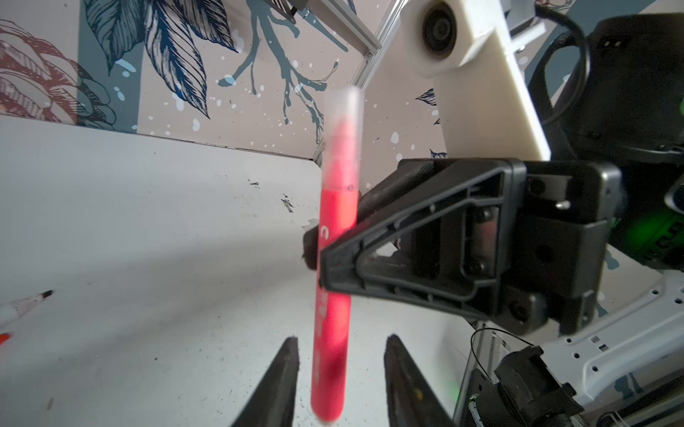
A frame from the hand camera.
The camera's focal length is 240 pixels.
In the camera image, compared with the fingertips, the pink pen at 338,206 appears higher.
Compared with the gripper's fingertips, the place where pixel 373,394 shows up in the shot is lower.
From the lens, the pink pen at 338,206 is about 0.094 m away.
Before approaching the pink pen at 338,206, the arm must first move 0.000 m right and 0.046 m up.
